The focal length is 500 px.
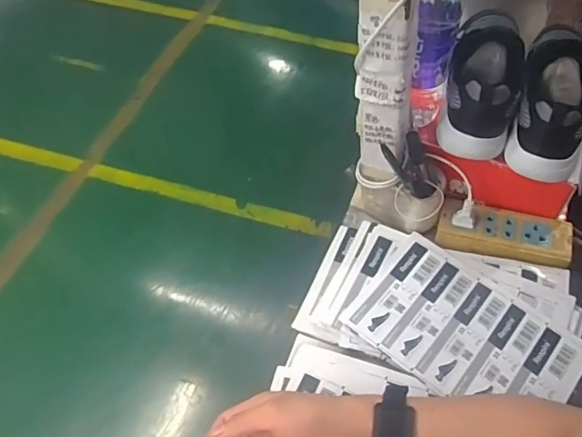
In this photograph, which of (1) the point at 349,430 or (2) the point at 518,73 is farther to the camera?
(2) the point at 518,73

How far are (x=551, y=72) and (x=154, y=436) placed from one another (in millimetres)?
563

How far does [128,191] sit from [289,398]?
0.41 m

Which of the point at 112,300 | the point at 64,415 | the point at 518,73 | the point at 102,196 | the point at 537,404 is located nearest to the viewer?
the point at 537,404

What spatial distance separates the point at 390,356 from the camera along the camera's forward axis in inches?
19.89

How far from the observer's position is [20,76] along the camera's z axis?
87.6 centimetres

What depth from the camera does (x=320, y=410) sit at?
428 mm

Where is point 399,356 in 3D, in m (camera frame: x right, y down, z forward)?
(0.112, 0.142, 0.504)

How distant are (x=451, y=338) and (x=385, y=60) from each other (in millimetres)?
288

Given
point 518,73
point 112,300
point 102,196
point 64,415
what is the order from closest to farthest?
point 518,73 < point 64,415 < point 112,300 < point 102,196

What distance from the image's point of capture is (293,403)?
43.0cm

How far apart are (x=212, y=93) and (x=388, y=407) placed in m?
0.58

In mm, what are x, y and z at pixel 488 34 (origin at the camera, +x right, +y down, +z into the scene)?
(207, -192, 508)

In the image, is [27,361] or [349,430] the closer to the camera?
[349,430]

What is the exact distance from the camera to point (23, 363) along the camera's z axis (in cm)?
61.1

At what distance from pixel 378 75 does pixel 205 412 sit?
1.266 ft

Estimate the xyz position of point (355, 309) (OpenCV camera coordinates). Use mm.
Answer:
(72, 99, 542)

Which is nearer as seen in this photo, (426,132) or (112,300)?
(426,132)

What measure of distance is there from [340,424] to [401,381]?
0.305 ft

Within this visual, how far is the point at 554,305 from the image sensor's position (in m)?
0.51

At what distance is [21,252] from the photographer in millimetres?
701

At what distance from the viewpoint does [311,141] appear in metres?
0.78

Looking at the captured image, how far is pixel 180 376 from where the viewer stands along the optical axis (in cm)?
58.2
